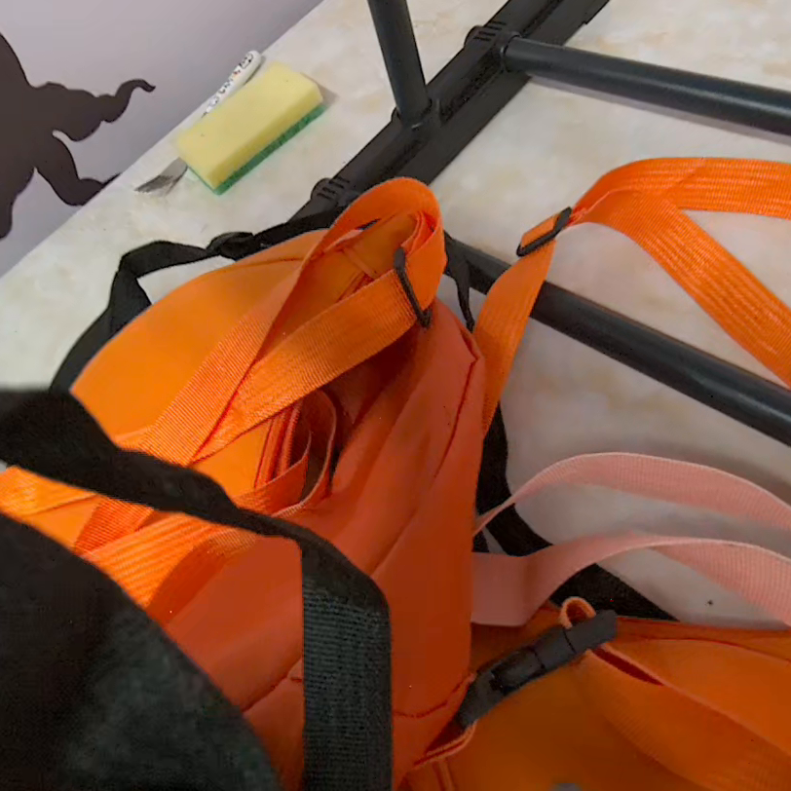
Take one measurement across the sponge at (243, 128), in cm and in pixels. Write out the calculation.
Real size ≈ 11.7 cm
Opposite edges: (193, 170), (306, 77)
Size in pixels = √((306 - 193)² + (170 - 77)²) = 146 px
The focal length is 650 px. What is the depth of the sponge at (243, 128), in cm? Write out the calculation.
Distance = focal length × real size / size in pixels = 650 × 11.7 / 146 = 52.1 cm
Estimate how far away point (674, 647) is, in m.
0.242
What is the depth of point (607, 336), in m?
0.333
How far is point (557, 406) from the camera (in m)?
0.337
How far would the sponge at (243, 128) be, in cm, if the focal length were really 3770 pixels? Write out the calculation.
Distance = focal length × real size / size in pixels = 3770 × 11.7 / 146 = 302.1 cm
